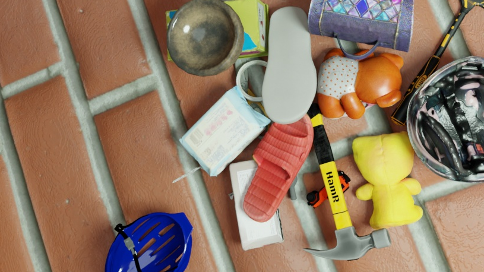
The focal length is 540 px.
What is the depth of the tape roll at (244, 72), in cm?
120.0
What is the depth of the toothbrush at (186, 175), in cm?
113.3
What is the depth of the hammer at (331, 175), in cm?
110.3
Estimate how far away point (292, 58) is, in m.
1.119
